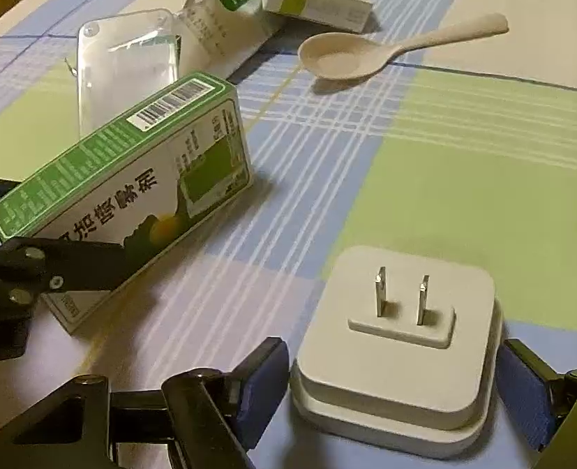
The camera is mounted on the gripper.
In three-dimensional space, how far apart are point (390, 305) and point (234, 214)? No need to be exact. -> 5 inches
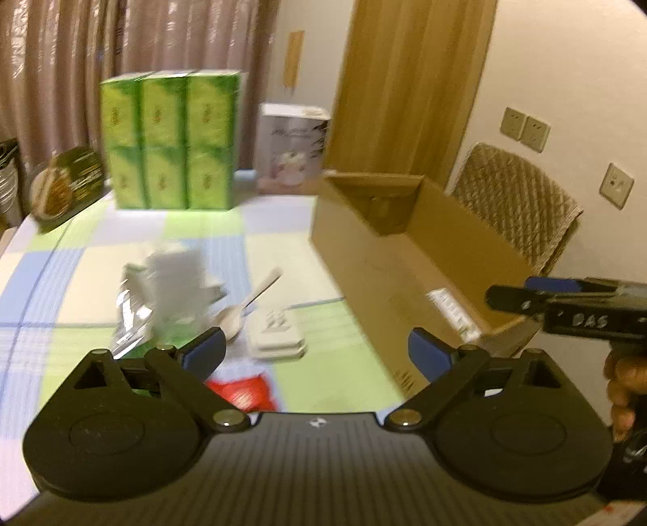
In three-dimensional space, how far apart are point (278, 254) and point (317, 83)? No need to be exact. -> 23 inches
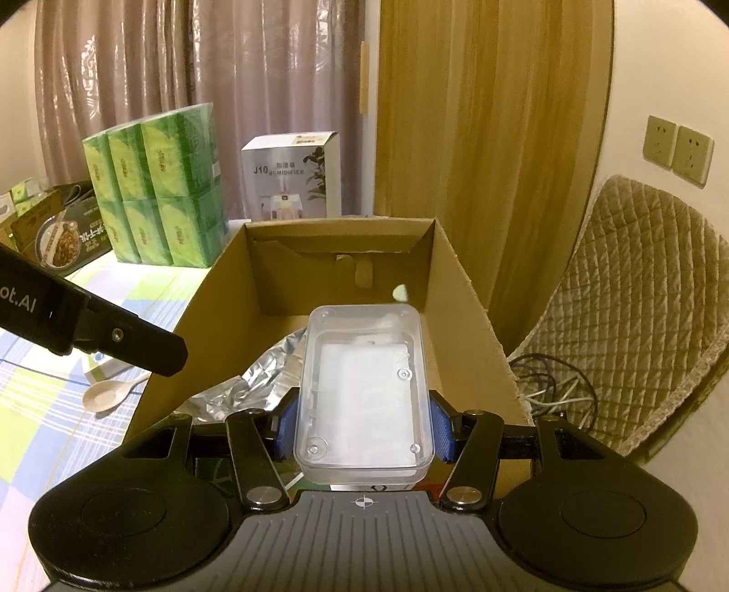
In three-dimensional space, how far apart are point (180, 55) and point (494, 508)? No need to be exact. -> 64 inches
